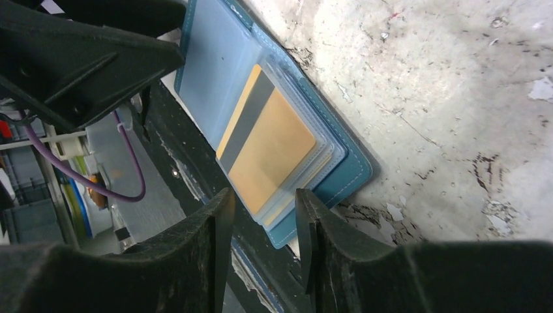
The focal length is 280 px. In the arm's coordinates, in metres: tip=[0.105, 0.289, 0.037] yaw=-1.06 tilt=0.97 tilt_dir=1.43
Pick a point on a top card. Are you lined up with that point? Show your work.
Top card: pixel (270, 153)
Spot straight below the gripper: (288, 184)
Gap right in the picture ≈ -0.013 m
Gap up in the picture ≈ 0.015 m
Picture right, in the arm's axes = (cos(yaw), sin(yaw)) = (cos(-1.06), sin(-1.06)) = (0.489, -0.872)
Picture up, in the arm's axes = (-sin(yaw), cos(yaw)) = (0.872, 0.489)
Move = gap right × picture right + gap up × picture up = -0.013 × (0.489, -0.872) + 0.015 × (0.872, 0.489) = (0.007, 0.019) m
New position = tip + move = (0.105, 0.289) + (0.007, 0.019) = (0.112, 0.308) m
Distance to move = √(0.007² + 0.019²) = 0.02025 m
Lined up (within 0.02 m)? 0.02025 ≥ 0.02, so no
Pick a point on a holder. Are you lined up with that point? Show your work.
Holder: pixel (345, 173)
Spot straight below the gripper: (288, 184)
Gap right in the picture ≈ 0.035 m
Gap up in the picture ≈ 0.017 m
Picture right, in the arm's axes = (cos(yaw), sin(yaw)) = (cos(-1.06), sin(-1.06)) = (0.489, -0.872)
Picture up, in the arm's axes = (-sin(yaw), cos(yaw)) = (0.872, 0.489)
Move = gap right × picture right + gap up × picture up = 0.035 × (0.489, -0.872) + 0.017 × (0.872, 0.489) = (0.032, -0.022) m
New position = tip + move = (0.105, 0.289) + (0.032, -0.022) = (0.137, 0.267) m
Distance to move = √(0.032² + (-0.022)²) = 0.039 m
Lined up (within 0.02 m)? 0.039 ≥ 0.02, so no
